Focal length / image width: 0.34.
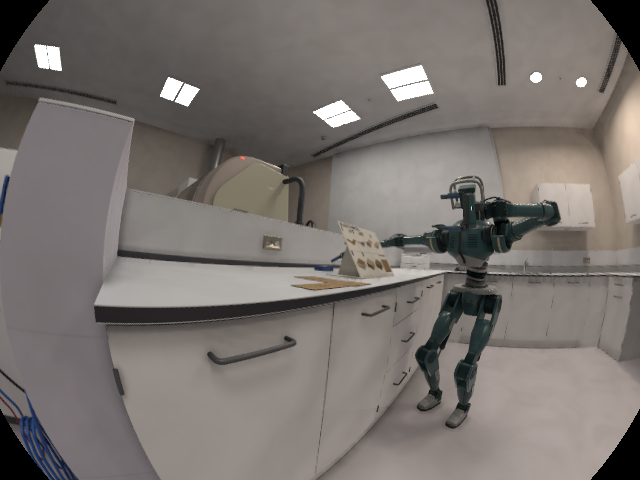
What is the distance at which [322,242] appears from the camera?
5.752 feet

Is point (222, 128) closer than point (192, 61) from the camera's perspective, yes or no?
No

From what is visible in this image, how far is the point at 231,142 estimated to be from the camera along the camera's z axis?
4139mm

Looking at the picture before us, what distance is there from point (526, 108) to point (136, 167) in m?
6.67

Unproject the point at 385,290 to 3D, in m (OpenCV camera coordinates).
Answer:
(0.241, 0.186, 0.763)

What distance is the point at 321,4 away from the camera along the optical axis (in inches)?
46.48

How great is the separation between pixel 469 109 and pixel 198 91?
4.08 meters

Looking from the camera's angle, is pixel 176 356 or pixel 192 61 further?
pixel 192 61

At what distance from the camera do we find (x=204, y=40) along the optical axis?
4.885 ft

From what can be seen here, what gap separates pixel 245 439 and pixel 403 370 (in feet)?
3.91

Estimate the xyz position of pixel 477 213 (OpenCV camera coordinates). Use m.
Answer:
(0.519, -0.087, 0.585)

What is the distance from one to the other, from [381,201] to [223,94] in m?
3.19

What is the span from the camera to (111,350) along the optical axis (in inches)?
6.59

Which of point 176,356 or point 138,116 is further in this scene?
point 138,116

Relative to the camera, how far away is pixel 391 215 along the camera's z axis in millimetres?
3583

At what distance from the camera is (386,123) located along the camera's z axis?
3.20 meters

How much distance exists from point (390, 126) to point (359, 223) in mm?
1856

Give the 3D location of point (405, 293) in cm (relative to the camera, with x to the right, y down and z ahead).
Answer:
(44.1, 27.6, 104.2)

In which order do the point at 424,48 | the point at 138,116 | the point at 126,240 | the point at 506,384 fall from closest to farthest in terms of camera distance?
the point at 126,240
the point at 506,384
the point at 424,48
the point at 138,116

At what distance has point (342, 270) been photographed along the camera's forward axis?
108.9cm

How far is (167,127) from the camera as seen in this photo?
10.622ft

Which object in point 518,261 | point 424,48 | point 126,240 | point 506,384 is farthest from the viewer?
point 518,261

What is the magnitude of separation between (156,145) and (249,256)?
4.00 m
